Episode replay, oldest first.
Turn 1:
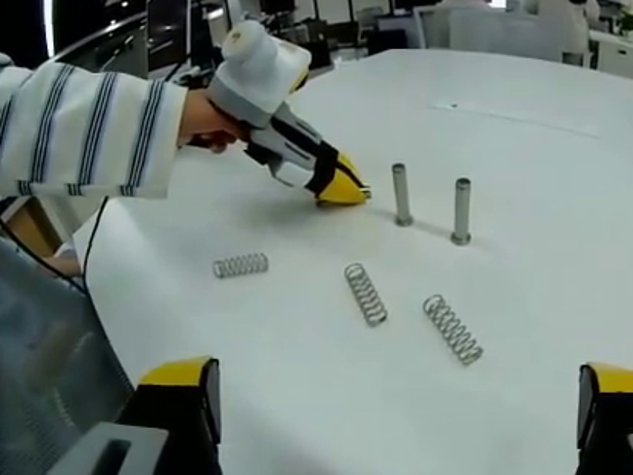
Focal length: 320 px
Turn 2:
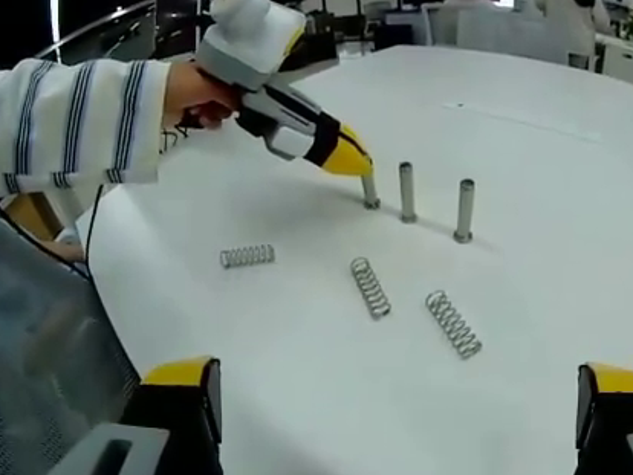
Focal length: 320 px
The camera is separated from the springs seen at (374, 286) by 24 centimetres.
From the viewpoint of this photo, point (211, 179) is 46 centimetres away.
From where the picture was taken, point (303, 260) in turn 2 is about 29 centimetres away.
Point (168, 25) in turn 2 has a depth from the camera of 62 centimetres.
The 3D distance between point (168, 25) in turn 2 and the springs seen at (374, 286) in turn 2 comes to 79 centimetres.
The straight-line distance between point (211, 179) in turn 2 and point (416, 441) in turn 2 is 42 centimetres.
